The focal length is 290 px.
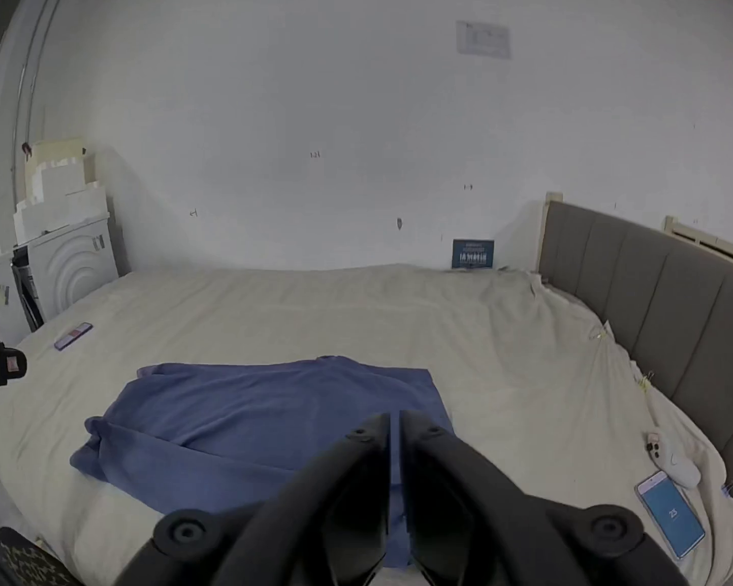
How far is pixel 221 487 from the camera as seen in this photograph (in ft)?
1.049

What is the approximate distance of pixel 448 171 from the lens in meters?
1.030

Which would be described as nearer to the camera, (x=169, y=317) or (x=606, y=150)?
(x=169, y=317)

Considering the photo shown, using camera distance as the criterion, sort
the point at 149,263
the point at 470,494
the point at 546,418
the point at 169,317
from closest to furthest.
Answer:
the point at 470,494 → the point at 546,418 → the point at 169,317 → the point at 149,263

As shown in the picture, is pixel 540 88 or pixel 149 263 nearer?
pixel 540 88

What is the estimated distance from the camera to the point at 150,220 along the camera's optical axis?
1260 mm

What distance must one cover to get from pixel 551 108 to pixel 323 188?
1.012 m

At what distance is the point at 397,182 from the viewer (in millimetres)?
1072

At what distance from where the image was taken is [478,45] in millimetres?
797

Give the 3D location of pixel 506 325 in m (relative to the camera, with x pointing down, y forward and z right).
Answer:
(0.082, 0.656, 0.344)

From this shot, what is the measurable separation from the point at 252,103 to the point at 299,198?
18.92 inches

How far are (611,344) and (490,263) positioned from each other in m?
0.703

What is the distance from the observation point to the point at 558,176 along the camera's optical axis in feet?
3.151

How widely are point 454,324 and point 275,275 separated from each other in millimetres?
749

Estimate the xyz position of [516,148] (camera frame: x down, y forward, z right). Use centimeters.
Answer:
(-58.3, 94.8, 58.3)

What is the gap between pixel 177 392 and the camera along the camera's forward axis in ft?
1.588

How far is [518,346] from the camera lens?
1.869ft

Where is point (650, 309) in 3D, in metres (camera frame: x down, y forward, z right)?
(0.038, 0.401, 0.587)

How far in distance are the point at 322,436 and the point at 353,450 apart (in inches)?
15.02

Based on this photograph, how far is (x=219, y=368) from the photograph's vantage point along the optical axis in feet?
1.835

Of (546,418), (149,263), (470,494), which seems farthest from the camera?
(149,263)

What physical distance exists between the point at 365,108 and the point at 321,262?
66.1 centimetres
